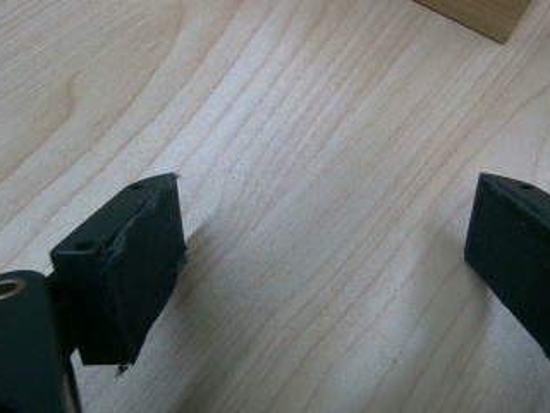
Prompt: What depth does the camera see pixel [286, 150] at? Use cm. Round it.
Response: 11

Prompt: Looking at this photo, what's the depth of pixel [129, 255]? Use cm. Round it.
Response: 7

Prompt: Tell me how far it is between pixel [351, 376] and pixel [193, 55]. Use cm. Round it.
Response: 11

